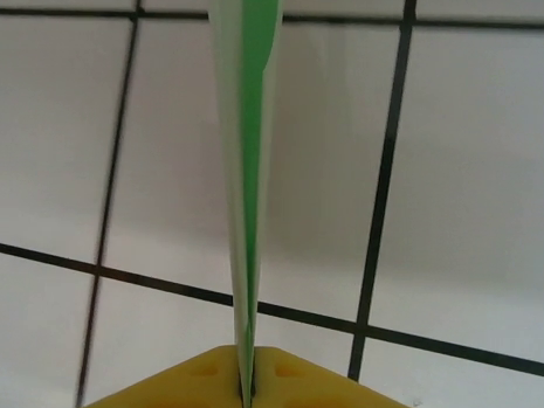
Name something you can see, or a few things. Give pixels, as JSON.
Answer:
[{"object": "pale mint-green paper", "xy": [248, 94]}]

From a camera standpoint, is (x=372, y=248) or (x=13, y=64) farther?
(x=13, y=64)

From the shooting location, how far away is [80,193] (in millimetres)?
178

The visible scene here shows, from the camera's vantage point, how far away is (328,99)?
0.156 metres

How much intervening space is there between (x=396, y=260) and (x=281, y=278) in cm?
3.8

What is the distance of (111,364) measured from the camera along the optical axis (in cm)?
17.3

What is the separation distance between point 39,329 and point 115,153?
7.8cm

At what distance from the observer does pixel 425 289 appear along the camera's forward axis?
0.482 ft

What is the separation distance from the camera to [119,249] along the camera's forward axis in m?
0.173

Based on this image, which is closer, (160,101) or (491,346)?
(491,346)

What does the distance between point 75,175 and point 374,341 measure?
5.01 inches

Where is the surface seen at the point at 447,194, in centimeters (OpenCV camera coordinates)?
(5.4, -0.3, 14.6)

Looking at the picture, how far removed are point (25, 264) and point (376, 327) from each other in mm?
140

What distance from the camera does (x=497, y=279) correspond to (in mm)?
142

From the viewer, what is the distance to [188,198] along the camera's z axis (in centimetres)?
16.7

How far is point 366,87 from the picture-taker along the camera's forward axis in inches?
6.03

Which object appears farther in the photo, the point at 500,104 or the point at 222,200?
the point at 222,200

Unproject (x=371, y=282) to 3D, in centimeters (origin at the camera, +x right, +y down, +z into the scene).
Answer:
(3.2, 2.5, 15.1)
